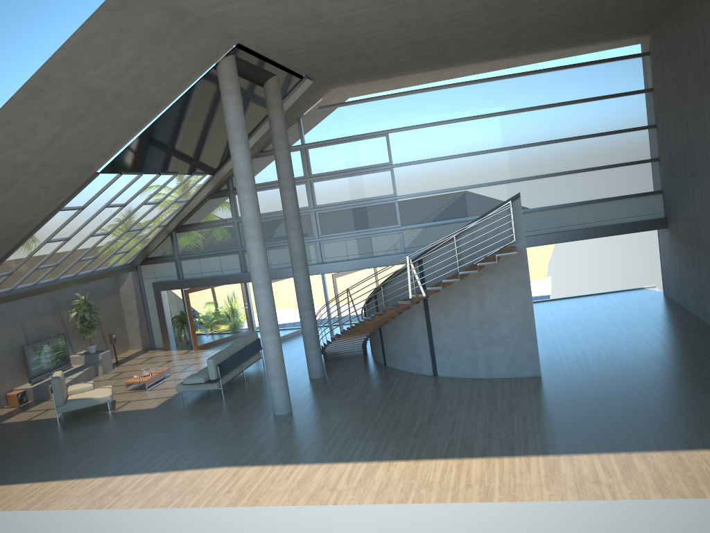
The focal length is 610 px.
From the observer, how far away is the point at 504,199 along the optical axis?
56.4 ft

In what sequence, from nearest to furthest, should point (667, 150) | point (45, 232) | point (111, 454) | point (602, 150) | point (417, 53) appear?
1. point (111, 454)
2. point (45, 232)
3. point (417, 53)
4. point (667, 150)
5. point (602, 150)

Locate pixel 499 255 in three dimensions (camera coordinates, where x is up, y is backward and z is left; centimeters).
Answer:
(20, -1087, -255)

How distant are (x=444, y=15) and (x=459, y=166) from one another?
6.05 m

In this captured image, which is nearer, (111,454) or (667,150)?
(111,454)

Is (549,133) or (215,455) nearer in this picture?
(215,455)

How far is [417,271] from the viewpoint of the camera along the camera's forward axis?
12979 mm

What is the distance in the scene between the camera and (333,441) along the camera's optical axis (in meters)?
10.4

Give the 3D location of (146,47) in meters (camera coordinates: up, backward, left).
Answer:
(3.39, -9.52, 3.23)

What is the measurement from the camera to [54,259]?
15103 mm

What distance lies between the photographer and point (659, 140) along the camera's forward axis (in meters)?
16.5

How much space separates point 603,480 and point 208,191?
44.4 ft

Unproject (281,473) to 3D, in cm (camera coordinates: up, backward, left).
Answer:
(-316, -940, 113)

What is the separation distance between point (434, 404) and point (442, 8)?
722 centimetres

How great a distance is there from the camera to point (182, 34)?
9.84 meters

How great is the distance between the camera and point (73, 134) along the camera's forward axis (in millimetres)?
10428

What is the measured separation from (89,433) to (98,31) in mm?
8184

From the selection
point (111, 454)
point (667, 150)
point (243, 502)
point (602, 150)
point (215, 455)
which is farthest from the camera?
point (602, 150)

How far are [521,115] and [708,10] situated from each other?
5.64 m

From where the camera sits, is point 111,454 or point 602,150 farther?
point 602,150

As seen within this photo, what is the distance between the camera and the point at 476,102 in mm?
16964

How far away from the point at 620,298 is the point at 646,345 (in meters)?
5.29

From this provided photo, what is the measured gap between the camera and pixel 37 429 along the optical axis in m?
13.5
